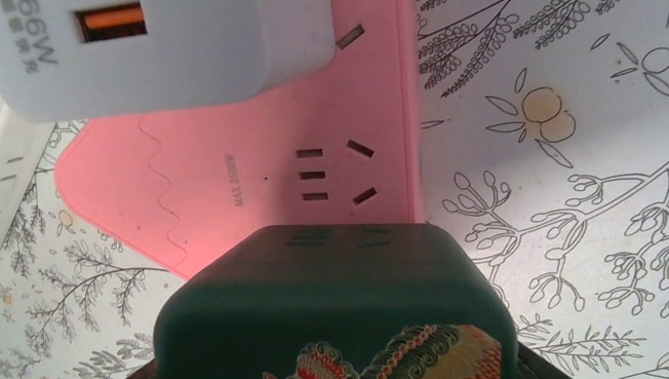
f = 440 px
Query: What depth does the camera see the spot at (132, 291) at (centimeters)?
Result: Approximately 22.2 centimeters
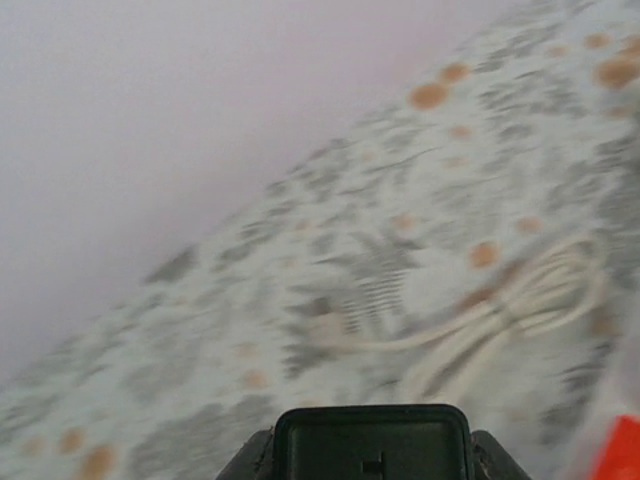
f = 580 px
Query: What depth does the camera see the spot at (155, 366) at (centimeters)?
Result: Approximately 50.5 centimeters
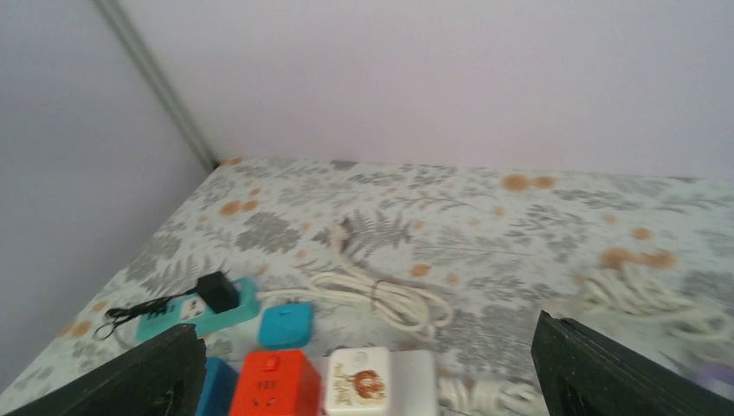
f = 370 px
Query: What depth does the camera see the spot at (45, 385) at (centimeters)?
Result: Approximately 49.4 centimeters
